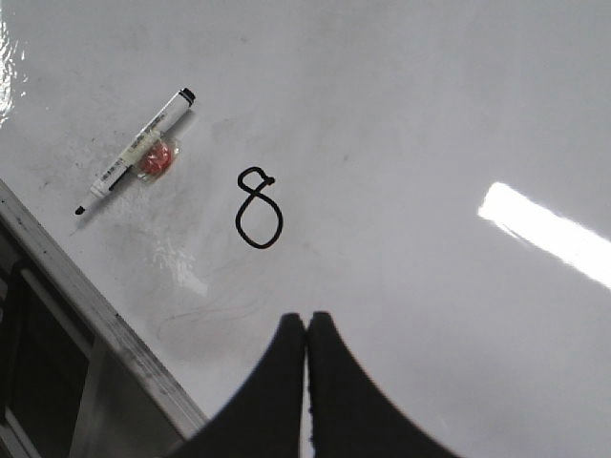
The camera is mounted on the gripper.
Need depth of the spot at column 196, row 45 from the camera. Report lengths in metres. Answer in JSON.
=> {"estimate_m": 0.454}
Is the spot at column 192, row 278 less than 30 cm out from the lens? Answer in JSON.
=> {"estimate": false}
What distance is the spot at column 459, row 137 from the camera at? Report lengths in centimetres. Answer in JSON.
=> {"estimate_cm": 35.3}
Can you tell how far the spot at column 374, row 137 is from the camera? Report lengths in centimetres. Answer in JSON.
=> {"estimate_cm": 37.1}
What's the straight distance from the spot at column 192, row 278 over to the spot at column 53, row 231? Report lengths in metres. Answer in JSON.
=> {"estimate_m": 0.141}
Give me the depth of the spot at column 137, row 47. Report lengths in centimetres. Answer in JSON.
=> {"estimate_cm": 47.1}
